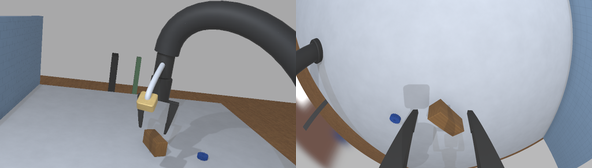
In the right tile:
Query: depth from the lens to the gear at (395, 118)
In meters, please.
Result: approximately 0.304 metres
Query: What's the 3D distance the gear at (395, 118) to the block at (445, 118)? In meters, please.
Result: approximately 0.165 metres
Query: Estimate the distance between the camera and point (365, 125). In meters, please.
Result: approximately 0.356 metres
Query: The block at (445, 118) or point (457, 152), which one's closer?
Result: the block at (445, 118)
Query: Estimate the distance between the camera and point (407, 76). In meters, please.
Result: approximately 0.246 metres
